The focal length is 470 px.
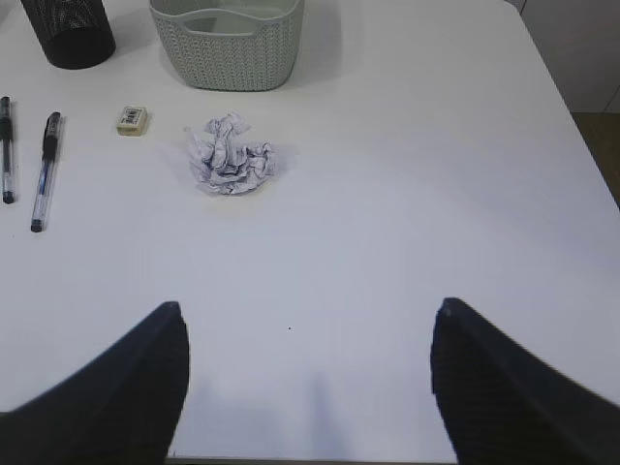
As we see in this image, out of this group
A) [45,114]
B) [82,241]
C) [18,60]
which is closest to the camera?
[82,241]

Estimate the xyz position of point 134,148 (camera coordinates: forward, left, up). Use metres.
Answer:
(0.470, 0.175, 0.064)

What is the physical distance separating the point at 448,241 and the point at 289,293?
0.469 ft

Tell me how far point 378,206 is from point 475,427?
33.9 centimetres

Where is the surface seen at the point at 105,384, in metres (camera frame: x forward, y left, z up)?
(0.081, 0.035, -0.029)

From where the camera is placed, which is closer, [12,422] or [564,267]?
[12,422]

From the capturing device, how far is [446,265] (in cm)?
39.1

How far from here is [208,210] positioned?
0.423 meters

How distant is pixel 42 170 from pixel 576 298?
0.474 metres

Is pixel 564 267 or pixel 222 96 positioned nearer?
pixel 564 267

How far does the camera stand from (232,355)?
341 millimetres

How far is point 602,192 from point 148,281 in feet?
1.344

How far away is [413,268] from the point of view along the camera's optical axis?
388 mm

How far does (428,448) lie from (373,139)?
0.287m

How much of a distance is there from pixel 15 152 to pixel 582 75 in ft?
4.884

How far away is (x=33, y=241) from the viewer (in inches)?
15.78

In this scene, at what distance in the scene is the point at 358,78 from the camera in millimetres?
548

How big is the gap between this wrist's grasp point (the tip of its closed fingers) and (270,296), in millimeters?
254

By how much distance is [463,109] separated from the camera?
515 mm

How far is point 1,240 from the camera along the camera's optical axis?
401 millimetres

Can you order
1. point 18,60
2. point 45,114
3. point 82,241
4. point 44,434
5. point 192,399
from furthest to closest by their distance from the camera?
point 18,60
point 45,114
point 82,241
point 192,399
point 44,434

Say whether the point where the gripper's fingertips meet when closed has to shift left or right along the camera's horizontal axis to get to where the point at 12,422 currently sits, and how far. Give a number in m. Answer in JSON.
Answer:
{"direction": "left", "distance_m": 0.043}

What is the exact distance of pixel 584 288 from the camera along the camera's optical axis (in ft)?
1.245

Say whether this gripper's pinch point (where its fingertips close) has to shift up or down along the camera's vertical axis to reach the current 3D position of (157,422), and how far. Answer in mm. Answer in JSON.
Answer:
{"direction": "down", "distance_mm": 17}

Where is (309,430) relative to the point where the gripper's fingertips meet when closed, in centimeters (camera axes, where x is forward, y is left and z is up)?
(19.0, 0.0, -11.5)

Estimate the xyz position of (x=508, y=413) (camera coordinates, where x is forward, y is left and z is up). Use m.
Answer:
(0.080, -0.033, -0.033)

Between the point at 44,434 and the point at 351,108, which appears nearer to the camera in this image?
the point at 44,434
